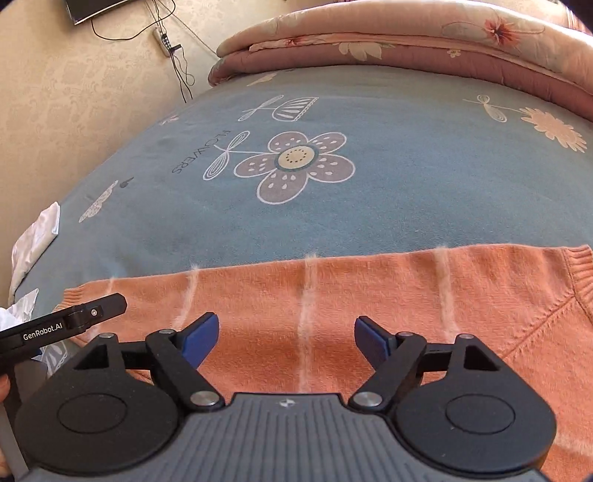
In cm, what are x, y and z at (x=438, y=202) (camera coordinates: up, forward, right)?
(5.3, 24.3, 15.0)

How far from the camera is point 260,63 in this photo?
788mm

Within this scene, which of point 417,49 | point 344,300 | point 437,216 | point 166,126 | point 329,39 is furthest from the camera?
point 166,126

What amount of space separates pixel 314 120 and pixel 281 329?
1.192 ft

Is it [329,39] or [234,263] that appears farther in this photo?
[329,39]

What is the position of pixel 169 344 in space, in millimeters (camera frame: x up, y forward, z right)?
(-30, 83, -39)

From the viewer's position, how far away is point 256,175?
0.362 metres

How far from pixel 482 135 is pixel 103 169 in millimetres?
916

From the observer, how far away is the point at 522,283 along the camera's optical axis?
0.527ft

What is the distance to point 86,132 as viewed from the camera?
1.016 m

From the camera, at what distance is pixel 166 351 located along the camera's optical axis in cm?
7.8

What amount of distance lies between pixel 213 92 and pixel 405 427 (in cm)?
104.8

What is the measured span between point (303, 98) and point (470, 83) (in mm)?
382

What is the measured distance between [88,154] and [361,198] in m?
1.421

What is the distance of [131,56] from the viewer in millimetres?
1002

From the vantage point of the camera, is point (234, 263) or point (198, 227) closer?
point (234, 263)

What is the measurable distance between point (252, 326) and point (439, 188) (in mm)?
229

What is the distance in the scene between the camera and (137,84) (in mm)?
1111

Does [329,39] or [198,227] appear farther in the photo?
[329,39]

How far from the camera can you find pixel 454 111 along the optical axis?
35.1 cm

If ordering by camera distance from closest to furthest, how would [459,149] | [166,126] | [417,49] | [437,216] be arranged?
[437,216] < [459,149] < [417,49] < [166,126]

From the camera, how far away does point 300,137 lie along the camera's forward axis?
15.71 inches

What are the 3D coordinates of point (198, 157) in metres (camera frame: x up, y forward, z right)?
(0.176, 0.457, -0.161)
